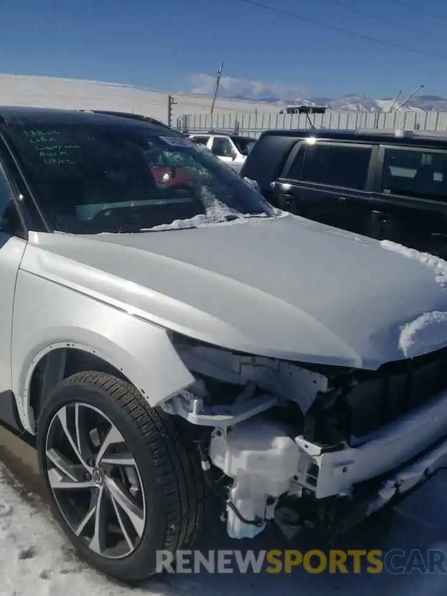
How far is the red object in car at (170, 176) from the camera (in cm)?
341.4
